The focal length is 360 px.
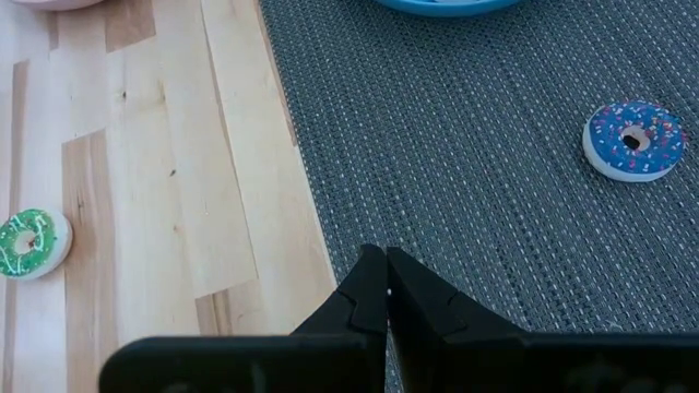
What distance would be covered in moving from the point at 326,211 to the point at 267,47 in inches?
5.58

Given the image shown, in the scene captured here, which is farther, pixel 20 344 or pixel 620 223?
pixel 20 344

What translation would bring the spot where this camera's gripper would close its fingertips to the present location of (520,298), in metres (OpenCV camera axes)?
(0.083, 0.036, 0.089)

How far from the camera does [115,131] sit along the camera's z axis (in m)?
0.27

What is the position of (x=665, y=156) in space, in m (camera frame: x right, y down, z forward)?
(0.170, -0.025, 0.191)

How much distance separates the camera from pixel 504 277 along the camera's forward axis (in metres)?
0.20

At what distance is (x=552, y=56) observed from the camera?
0.24 metres

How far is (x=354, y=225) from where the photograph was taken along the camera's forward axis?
0.22 metres

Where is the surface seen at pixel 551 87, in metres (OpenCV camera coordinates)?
(0.131, -0.075, 0.233)

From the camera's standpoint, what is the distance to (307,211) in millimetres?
230

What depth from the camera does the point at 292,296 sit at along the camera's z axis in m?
0.22

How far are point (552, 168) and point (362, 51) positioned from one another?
152mm

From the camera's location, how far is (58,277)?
9.45 inches

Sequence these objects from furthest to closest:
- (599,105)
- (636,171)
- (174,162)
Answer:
(174,162), (599,105), (636,171)

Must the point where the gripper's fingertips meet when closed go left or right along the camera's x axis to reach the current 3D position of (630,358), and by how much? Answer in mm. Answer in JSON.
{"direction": "right", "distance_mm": 18}

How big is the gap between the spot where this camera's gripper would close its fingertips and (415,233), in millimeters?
111

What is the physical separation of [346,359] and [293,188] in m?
0.20

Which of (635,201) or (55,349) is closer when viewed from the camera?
(635,201)

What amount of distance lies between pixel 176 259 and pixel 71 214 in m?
0.09

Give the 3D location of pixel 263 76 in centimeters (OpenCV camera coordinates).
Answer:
(-6.6, -9.3, 26.5)

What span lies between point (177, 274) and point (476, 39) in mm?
259

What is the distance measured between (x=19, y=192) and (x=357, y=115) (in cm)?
26.0

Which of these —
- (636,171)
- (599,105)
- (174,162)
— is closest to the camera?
(636,171)

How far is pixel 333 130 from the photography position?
0.24 meters

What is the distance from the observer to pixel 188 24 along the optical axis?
0.29m

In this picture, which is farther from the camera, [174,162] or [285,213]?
[174,162]

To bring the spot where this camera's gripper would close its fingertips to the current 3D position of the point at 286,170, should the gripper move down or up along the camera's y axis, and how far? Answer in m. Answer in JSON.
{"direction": "up", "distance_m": 0.039}
